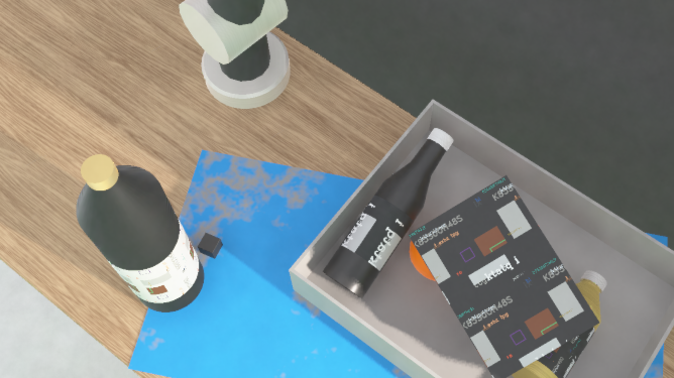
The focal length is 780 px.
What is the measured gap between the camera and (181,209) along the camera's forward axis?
3.470 feet

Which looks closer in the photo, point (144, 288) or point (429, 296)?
point (144, 288)

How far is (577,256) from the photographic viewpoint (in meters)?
1.010

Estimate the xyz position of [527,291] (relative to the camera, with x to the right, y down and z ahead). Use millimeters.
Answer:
(215, 117, 880)

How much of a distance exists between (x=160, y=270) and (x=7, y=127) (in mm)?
401

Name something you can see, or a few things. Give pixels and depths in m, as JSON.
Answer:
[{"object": "cube", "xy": [210, 245], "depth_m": 1.010}, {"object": "book", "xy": [502, 279], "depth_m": 0.887}, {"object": "bottle", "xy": [386, 219], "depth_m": 0.953}]

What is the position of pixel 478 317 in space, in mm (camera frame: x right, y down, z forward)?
(161, 146, 887)

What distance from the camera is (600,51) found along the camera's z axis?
1.135 m

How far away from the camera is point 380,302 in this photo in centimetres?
99.1

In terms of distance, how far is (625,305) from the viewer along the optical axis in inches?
38.60

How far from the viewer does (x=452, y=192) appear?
1.055 m

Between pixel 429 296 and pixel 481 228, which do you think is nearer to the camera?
pixel 481 228

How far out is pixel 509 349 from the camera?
0.876 m

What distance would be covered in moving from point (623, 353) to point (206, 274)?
20.96 inches

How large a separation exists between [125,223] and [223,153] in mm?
333

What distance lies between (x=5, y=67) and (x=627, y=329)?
0.935 meters

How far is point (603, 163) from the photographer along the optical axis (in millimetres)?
1341
